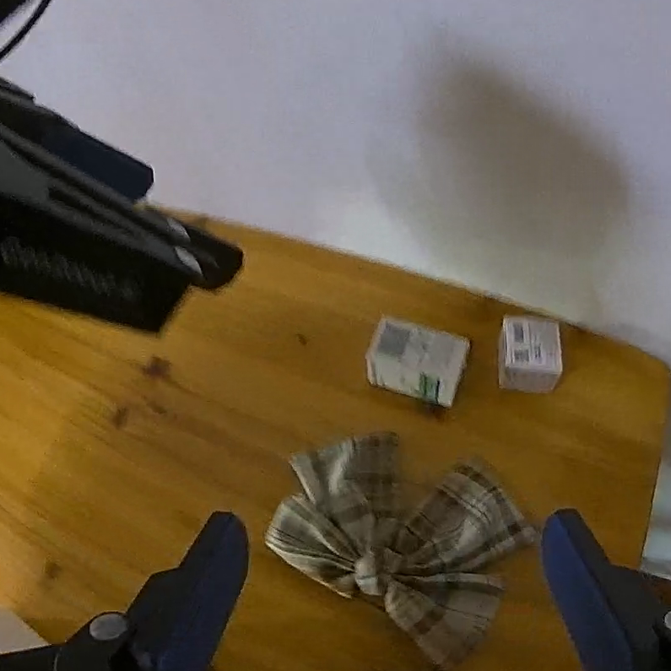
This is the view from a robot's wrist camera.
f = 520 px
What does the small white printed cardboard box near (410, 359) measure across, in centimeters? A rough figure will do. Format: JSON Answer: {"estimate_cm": 6}
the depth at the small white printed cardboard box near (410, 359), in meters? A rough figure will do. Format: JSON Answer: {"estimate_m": 0.35}
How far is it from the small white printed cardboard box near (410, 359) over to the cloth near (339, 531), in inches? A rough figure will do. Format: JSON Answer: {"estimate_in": 5}
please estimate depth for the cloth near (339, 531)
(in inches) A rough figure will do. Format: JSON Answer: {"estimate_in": 12}
